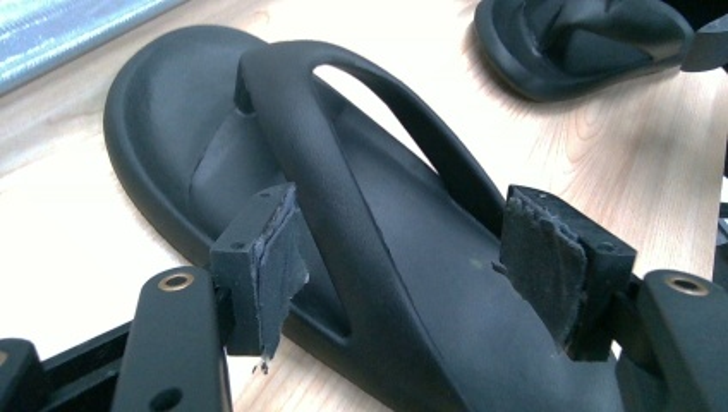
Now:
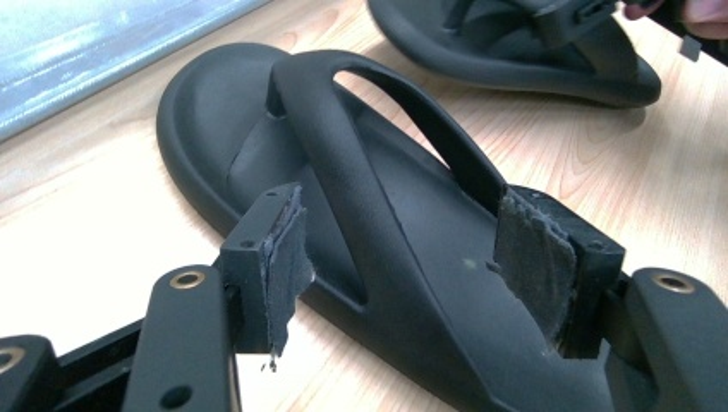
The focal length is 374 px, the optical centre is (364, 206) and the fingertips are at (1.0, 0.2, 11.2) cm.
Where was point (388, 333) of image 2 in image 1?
[372, 367]
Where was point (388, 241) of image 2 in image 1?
[373, 262]
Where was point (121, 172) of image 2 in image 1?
[62, 180]
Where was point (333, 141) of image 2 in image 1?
[310, 146]
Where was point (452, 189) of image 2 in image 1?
[441, 198]
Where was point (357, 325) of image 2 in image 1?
[337, 355]
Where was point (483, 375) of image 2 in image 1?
[468, 396]
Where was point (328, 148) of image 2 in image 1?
[304, 154]
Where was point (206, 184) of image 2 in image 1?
[164, 197]
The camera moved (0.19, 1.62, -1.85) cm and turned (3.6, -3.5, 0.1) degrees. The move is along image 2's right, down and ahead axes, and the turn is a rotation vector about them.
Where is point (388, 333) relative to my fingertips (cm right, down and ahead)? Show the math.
Match in image 1: (372, 367)
Lens distortion: small
Without the rotation = (372, 367) rotated by (-3.6, 3.5, -0.1) degrees = (396, 396)
Parallax in y = 396 − 333 = 63 px
Pixels from centre = 396 − 206 = 190 px
Depth = (focal length × move down − pixels from centre × move ahead) ÷ parallax = (374 × 1.62 − 190 × (-1.85)) ÷ 63 = (605.88 − (-351.5)) ÷ 63 = 957.38 ÷ 63 = 15.2 cm
Right of the camera = (x − centre x) × depth ÷ focal length = (388 − 364) × 15.2 ÷ 374 = 1.0 cm
Down from the camera = (y − centre y) × depth ÷ focal length = (333 − 206) × 15.2 ÷ 374 = 5.2 cm
From the fingertips = (right, down, depth) − fingertips = (1.0, 5.2, 15.2) − (1.0, 0.2, 11.2) = (0.0, 5.0, 4.0) cm
Is that point where the fingertips would close? no
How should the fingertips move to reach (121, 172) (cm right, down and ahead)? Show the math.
Match in image 1: (62, 180)
Lens distortion: small
Without the rotation = (62, 180) rotated by (-3.6, 3.5, -0.1) degrees = (99, 205)
Parallax in y = 205 − 172 = 33 px
Pixels from centre = 205 − 206 = -1 px
Depth = (focal length × move down − pixels from centre × move ahead) ÷ parallax = (374 × 1.62 − (-1) × (-1.85)) ÷ 33 = (605.88 − 1.85) ÷ 33 = 604.03 ÷ 33 = 18.3 cm
Right of the camera = (x − centre x) × depth ÷ focal length = (121 − 364) × 18.3 ÷ 374 = -11.9 cm
Down from the camera = (y − centre y) × depth ÷ focal length = (172 − 206) × 18.3 ÷ 374 = -1.7 cm
From the fingertips = (right, down, depth) − fingertips = (-11.9, -1.7, 18.3) − (1.0, 0.2, 11.2) = (-12.9, -1.9, 7.1) cm
Is that point where the fingertips would close? no
